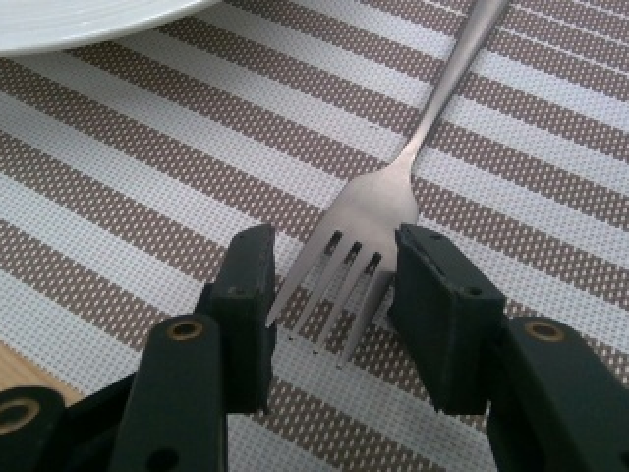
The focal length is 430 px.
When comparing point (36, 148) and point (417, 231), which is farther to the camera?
point (36, 148)

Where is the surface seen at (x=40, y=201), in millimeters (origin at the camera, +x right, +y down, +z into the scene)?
(-79, -10, 119)

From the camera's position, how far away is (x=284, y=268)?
98 mm

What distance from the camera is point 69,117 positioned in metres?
0.130

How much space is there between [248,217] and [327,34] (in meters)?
0.073

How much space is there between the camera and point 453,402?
0.073 meters

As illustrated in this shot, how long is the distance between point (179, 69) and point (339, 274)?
90 mm

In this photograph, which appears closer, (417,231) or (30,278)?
(417,231)

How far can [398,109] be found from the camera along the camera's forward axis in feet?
0.445

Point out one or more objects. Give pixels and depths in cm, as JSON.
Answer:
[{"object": "fork", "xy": [364, 209], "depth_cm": 10.2}, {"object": "mat", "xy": [81, 187], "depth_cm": 12.2}]

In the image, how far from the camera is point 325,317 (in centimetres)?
10.0

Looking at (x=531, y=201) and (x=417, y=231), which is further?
(x=531, y=201)

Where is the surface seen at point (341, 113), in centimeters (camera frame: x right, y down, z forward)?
(0.8, -3.8, 13.4)

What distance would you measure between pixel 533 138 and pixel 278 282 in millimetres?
93

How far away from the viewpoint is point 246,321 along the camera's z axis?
0.069 m

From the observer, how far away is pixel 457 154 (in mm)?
130

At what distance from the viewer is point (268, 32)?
0.146 meters

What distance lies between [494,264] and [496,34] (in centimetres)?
8.4
